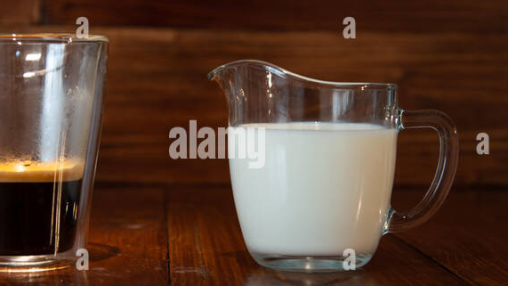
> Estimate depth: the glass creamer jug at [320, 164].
28 inches
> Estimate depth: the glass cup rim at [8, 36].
28 inches
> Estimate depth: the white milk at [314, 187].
28 inches
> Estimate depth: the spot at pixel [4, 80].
28 inches
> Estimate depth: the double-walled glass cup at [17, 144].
28 inches
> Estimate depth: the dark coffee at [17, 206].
29 inches
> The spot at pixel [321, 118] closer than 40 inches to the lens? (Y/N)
Y
